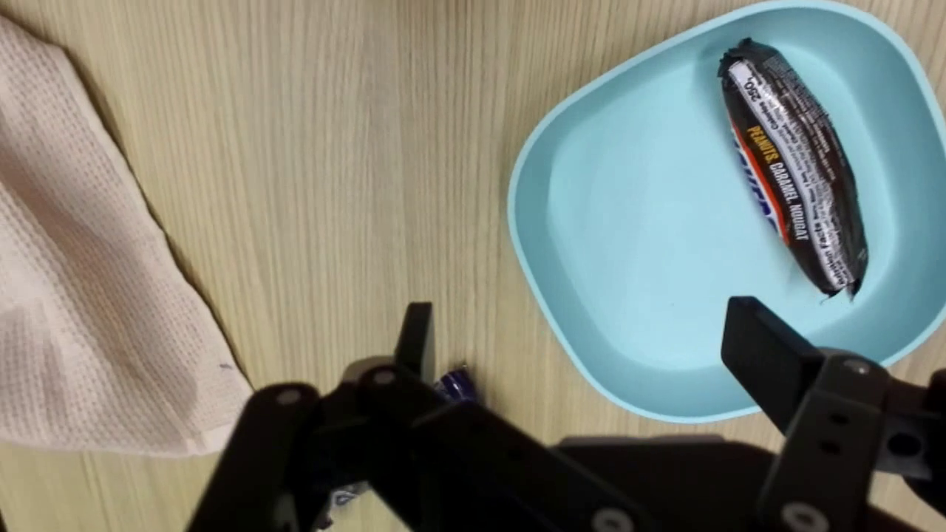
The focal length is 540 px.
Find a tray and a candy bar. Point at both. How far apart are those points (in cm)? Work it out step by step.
Tray: pixel (627, 222), depth ≈ 28.5 cm
Candy bar: pixel (797, 171), depth ≈ 23.8 cm
Offset across the image ≈ 6.5 cm
Depth offset = 28.5 - 23.8 = 4.7 cm
Total distance = √(offset across the image² + depth offset²) = √(6.5² + 4.7²) = 8.0 cm
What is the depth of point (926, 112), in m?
0.222
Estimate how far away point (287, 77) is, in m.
0.289
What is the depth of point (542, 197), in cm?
28.3
